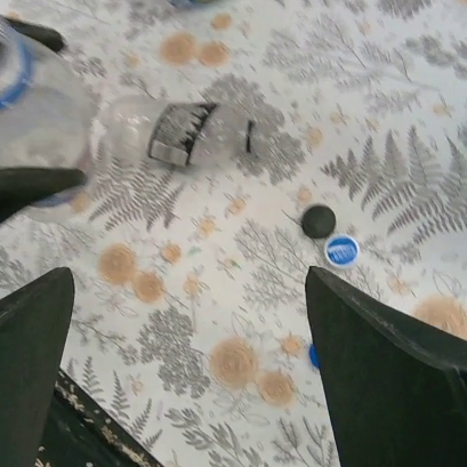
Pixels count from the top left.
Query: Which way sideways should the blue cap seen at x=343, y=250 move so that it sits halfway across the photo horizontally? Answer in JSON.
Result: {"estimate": "left"}
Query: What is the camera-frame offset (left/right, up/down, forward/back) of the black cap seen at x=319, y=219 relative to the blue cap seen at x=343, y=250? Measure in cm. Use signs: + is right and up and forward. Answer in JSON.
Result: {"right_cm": -1.6, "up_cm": 2.6, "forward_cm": 1.6}
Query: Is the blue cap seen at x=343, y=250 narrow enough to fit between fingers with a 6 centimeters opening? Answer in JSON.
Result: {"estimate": true}
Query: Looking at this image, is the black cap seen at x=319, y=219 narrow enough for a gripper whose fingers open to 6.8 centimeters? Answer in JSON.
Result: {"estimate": true}
